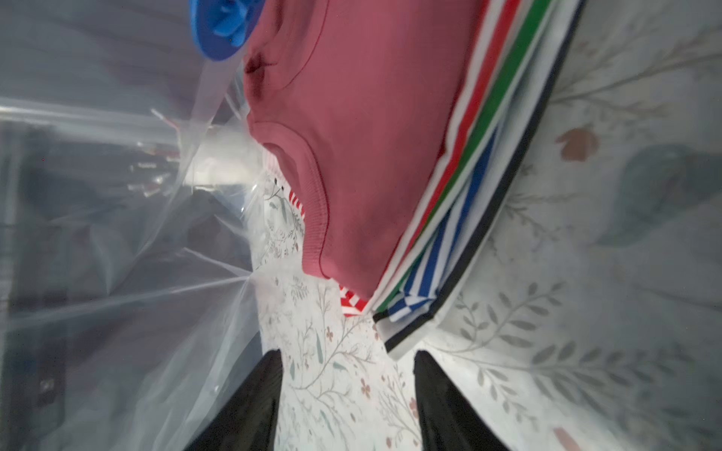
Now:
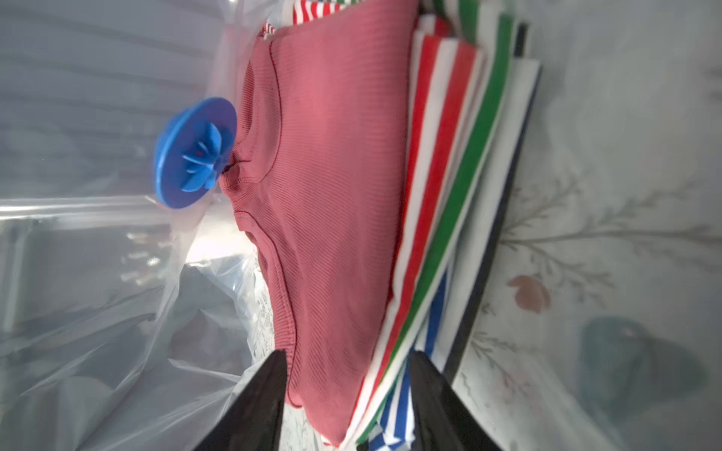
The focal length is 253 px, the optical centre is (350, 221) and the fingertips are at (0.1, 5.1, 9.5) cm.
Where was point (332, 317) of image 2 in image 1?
[373, 183]
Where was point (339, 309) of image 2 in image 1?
[382, 173]
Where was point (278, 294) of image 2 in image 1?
[310, 181]
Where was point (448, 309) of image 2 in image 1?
[489, 172]
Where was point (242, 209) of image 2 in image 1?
[264, 119]
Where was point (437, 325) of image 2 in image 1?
[476, 188]
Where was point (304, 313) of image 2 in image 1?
[338, 195]
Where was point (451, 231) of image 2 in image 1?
[509, 84]
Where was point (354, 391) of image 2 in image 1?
[391, 247]
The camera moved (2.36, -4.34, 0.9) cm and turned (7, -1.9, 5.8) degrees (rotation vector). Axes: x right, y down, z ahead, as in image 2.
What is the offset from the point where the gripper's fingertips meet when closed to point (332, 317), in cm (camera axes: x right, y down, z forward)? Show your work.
Same point in image 1: (373, 183)
Lens distortion: small, but non-square pixels can throw off triangulation
Estimated depth ≈ 12.1 cm
Right of the camera ≈ -0.9 cm
Down from the camera ≈ 4.3 cm
From the fingertips = (right, down, depth) - fingertips = (-0.9, 4.3, 12.1) - (0.1, 5.1, 9.5) = (-1.0, -0.8, 2.6) cm
Between the fingers? no
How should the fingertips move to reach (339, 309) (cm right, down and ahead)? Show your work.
Same point in image 1: (382, 173)
Lens distortion: small, but non-square pixels can throw off triangulation
Estimated depth ≈ 11.6 cm
Right of the camera ≈ -0.5 cm
Down from the camera ≈ 3.8 cm
From the fingertips = (right, down, depth) - fingertips = (-0.5, 3.8, 11.6) - (0.1, 5.1, 9.5) = (-0.6, -1.3, 2.1) cm
Between the fingers? no
